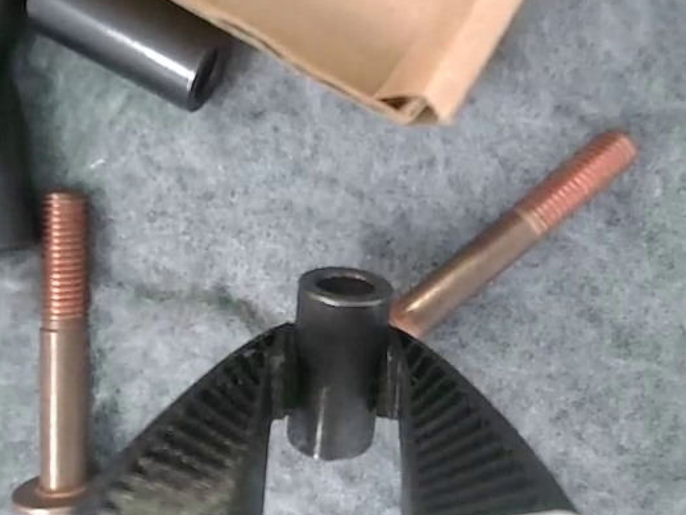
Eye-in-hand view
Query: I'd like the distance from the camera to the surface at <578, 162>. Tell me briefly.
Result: The surface at <578, 162> has a depth from the camera of 133 millimetres.
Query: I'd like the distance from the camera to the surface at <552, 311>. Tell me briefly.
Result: The surface at <552, 311> has a depth from the camera of 141 millimetres.
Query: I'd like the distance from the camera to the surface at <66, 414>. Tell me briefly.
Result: The surface at <66, 414> has a depth from the camera of 137 millimetres.
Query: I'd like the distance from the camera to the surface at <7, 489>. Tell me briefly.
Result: The surface at <7, 489> has a depth from the camera of 147 millimetres.
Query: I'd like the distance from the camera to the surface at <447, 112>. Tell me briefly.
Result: The surface at <447, 112> has a depth from the camera of 91 millimetres.
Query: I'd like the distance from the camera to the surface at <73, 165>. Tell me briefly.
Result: The surface at <73, 165> has a depth from the camera of 138 millimetres.
